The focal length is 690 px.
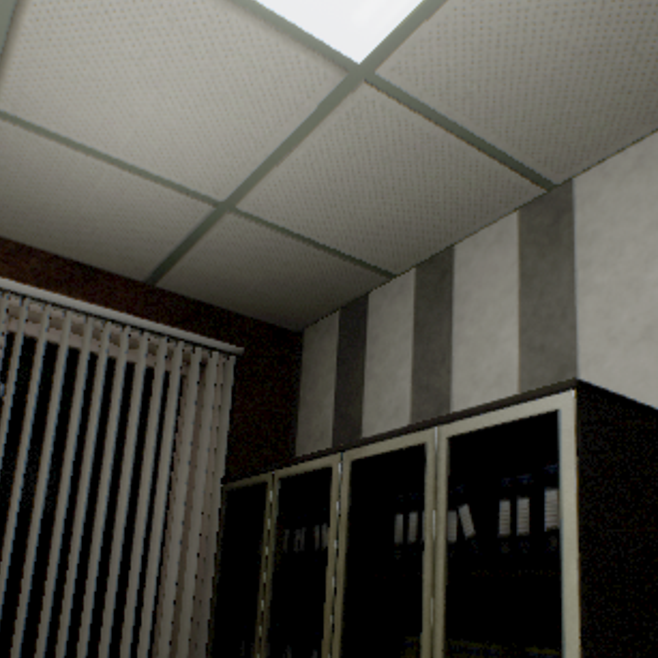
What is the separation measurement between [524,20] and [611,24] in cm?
26

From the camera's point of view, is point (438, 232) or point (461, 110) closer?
point (461, 110)

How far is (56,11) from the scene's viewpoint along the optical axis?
2311 millimetres

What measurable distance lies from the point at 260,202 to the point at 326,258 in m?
0.53

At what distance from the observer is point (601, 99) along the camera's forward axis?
2476 millimetres

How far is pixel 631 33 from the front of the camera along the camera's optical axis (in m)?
2.23

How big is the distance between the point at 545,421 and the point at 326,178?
54.7 inches

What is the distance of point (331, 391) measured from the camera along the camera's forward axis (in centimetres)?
396

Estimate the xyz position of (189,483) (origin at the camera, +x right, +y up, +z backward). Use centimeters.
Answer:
(-80, -91, -387)

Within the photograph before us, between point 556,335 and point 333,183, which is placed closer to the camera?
point 556,335

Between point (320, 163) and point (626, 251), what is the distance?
3.99 feet

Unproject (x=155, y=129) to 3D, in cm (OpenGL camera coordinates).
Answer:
(-65, 72, -277)

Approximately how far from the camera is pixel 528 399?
1.98 meters

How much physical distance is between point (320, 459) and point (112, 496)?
148cm

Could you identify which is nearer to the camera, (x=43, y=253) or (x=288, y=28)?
(x=288, y=28)

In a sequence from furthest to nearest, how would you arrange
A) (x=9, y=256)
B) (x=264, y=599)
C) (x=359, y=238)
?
(x=9, y=256)
(x=359, y=238)
(x=264, y=599)

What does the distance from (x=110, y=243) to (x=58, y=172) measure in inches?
22.0

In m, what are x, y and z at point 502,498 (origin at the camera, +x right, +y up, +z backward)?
(0.57, -0.57, -2.19)

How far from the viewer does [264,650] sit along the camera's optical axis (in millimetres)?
2758

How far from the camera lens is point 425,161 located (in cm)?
283

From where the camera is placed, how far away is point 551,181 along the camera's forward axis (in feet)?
9.47

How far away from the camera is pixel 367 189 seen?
302cm

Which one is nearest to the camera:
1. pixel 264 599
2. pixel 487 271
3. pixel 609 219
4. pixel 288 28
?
pixel 288 28
